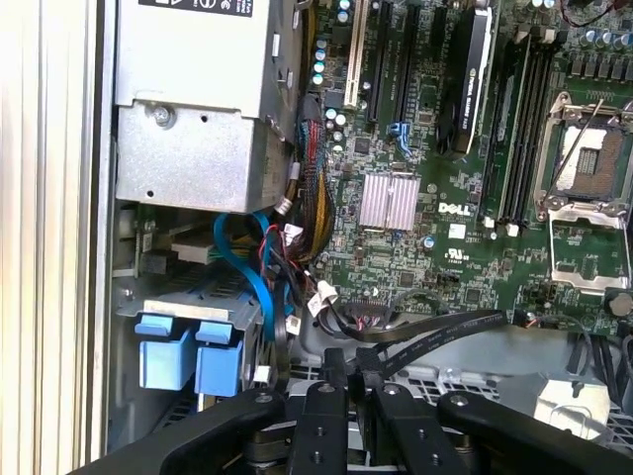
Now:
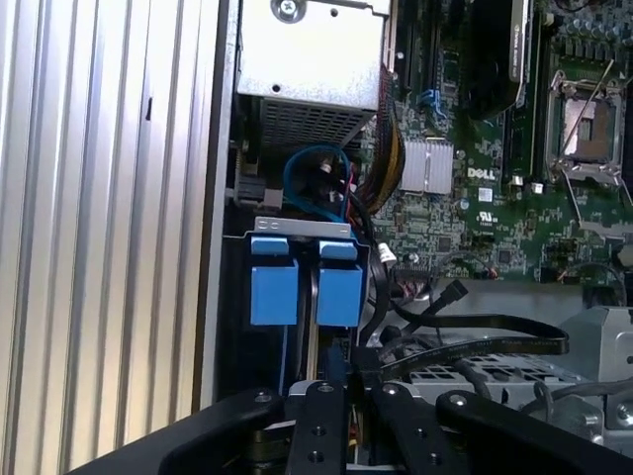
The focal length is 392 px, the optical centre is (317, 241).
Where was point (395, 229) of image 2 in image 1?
[354, 262]
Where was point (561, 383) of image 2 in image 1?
hidden
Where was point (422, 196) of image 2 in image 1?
[385, 231]
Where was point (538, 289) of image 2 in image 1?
[512, 329]
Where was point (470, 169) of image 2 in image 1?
[441, 204]
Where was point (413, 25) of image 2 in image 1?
[384, 50]
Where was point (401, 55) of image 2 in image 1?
[367, 86]
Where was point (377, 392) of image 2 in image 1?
on the gripper
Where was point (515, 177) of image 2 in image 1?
[487, 218]
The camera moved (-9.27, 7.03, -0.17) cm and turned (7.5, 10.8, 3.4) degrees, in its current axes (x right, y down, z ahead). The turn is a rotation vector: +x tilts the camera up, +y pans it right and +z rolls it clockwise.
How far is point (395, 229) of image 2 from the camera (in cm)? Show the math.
Same point in image 1: (354, 262)
Lens distortion: small
With the camera's turn undone = (354, 262) rotated by (-7.5, -10.8, -3.4) degrees = (283, 314)
Parallax in x = 283 - 395 = -112 px
Pixels from centre = 283 - 317 = -34 px
Depth = (focal length * move right - pixels from centre * move ahead) / parallax = (392 * (-9.27) - (-34) * (-0.17)) / (-112) = (-3633.84 - 5.78) / (-112) = -3639.62 / (-112) = 32.5 cm
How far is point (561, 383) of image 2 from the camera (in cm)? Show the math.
Same point in image 1: hidden, so can't triangulate
Depth: about 26.1 cm
